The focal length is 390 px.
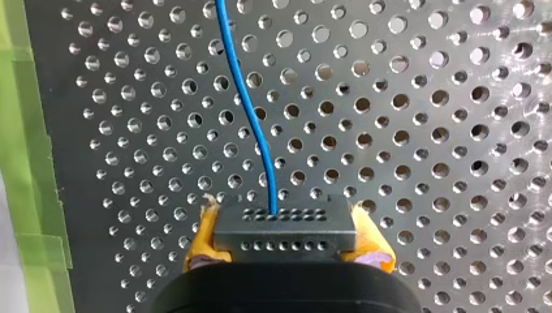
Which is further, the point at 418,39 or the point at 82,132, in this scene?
the point at 82,132

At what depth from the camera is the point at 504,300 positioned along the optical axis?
234mm

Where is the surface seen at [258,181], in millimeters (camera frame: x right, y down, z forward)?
(-12, 9, 243)

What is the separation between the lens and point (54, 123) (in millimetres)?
256

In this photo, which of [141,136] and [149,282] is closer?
[141,136]

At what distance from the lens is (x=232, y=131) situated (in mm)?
237

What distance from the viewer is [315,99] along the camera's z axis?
0.735 feet

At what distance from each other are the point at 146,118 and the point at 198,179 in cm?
5.0

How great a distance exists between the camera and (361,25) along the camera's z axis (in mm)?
211

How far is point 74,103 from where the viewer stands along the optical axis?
9.85 inches

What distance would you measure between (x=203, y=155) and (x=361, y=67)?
4.30 inches

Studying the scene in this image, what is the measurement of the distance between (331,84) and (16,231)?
9.70 inches

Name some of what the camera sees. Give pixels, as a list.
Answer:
- dark grey connector (284, 239)
- blue cable (251, 111)

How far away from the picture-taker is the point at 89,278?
0.928 feet

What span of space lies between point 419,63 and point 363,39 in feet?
0.11

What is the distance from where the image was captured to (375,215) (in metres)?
0.23

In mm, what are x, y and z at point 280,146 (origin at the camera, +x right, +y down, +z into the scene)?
(2, -12, 234)
